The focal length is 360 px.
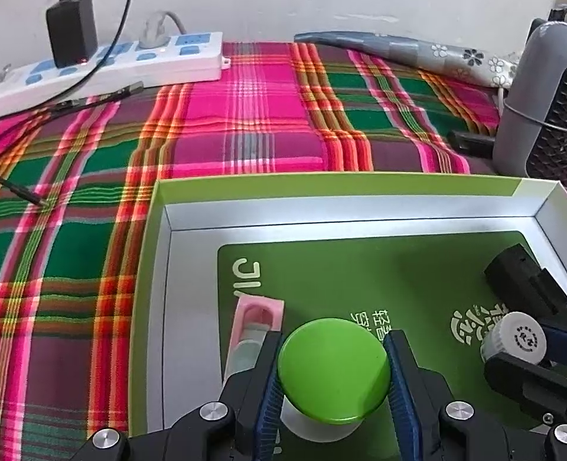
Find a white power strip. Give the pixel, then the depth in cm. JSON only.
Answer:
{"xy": [107, 68], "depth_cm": 28.0}

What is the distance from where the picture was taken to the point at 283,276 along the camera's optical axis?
0.170 m

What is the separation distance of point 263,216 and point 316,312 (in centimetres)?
5.6

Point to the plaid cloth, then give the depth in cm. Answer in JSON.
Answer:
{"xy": [237, 123], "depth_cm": 25.9}

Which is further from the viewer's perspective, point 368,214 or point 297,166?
point 297,166

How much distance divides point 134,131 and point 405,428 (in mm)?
253

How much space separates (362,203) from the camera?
18.4 cm

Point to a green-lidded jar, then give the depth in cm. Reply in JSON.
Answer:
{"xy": [333, 368], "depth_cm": 9.6}

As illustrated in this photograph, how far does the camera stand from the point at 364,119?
0.918ft

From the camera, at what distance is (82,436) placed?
115 millimetres

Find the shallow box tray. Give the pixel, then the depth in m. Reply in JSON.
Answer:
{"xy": [351, 195], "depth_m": 0.179}

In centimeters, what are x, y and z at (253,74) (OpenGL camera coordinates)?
(-3.2, 14.7, -32.2)

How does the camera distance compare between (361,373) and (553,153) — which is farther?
(553,153)

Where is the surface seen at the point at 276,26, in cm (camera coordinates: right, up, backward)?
(-1.8, 29.8, -47.4)

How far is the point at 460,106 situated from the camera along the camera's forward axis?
31.6cm

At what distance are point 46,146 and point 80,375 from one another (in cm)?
19.5

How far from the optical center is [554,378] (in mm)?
96

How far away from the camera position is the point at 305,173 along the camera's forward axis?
0.166 m

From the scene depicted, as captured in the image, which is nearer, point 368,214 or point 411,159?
point 368,214

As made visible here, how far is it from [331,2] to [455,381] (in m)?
0.516

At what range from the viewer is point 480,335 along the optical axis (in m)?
0.151
